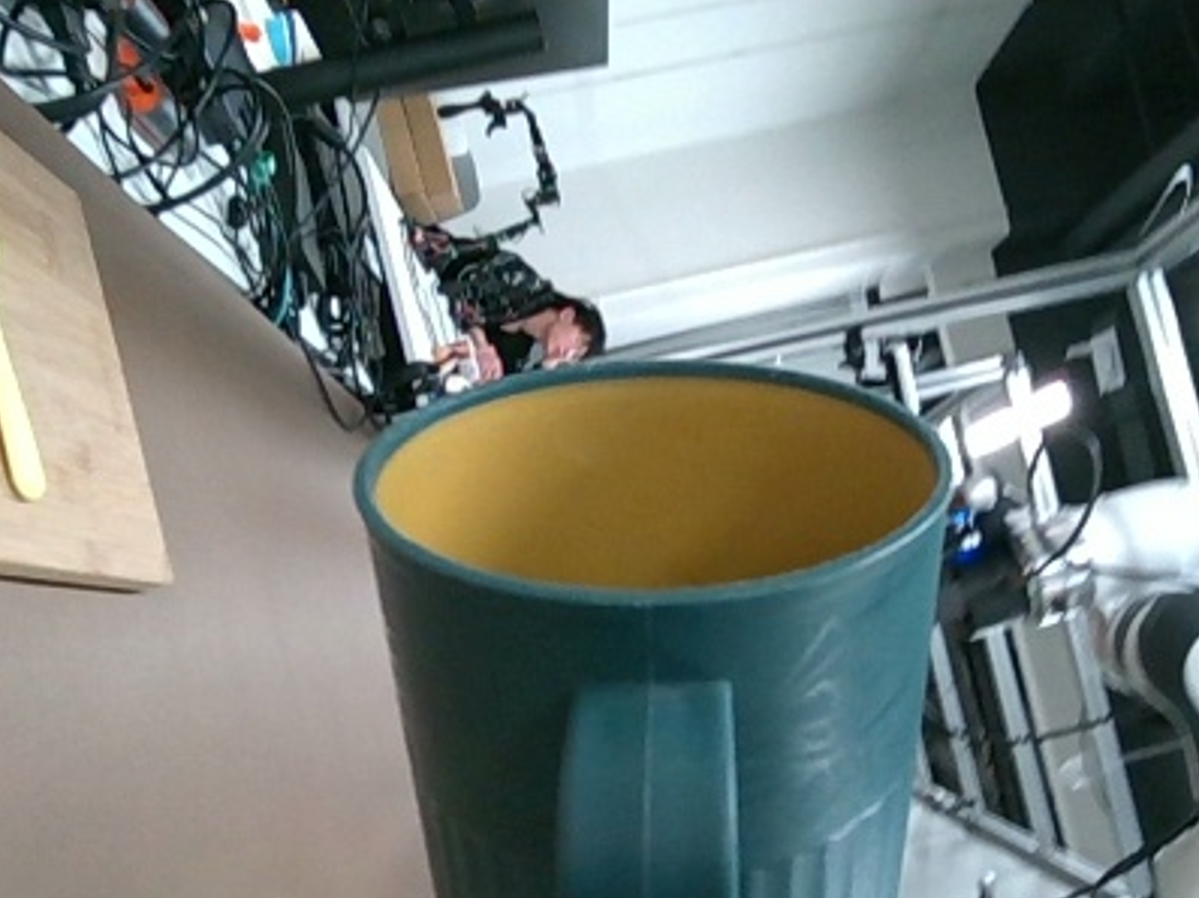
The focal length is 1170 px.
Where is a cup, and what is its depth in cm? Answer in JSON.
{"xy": [733, 839], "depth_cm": 11.1}
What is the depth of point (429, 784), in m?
0.142
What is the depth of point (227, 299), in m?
1.019
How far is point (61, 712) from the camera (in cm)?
54.9
